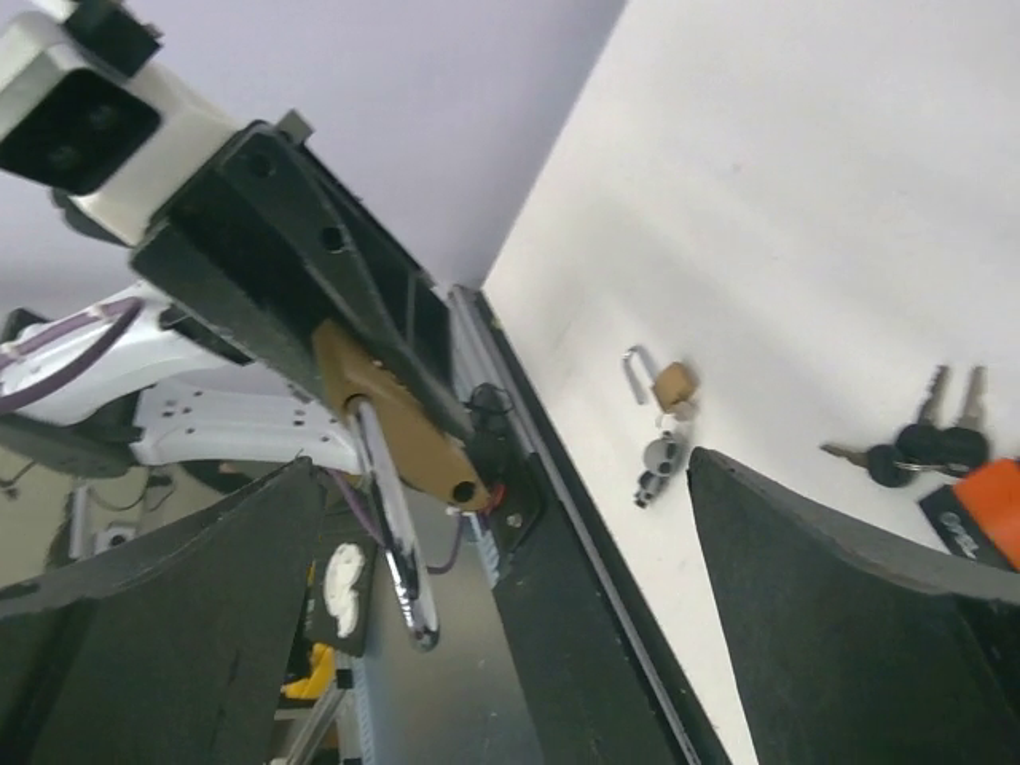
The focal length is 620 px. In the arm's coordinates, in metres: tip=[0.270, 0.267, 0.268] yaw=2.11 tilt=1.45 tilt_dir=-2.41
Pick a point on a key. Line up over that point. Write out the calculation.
Key: at (883, 458)
Where the gripper would land: (991, 567)
Offset right in the image ≈ -0.027 m
Offset up in the image ≈ 0.058 m
Image right, in the arm's axes = (cos(yaw), sin(yaw)) = (cos(2.11), sin(2.11)) = (-0.513, 0.858)
Image up, in the arm's axes = (-sin(yaw), cos(yaw)) = (-0.858, -0.513)
Move = offset right × image right + offset up × image up = -0.027 × (-0.513, 0.858) + 0.058 × (-0.858, -0.513) = (-0.036, -0.053) m
Goal = tip + move = (0.270, 0.267) + (-0.036, -0.053) = (0.234, 0.214) m
Distance to move = √((-0.036)² + (-0.053)²) = 0.064 m
Lined up already (within 0.02 m)? 0.064 ≥ 0.02, so no
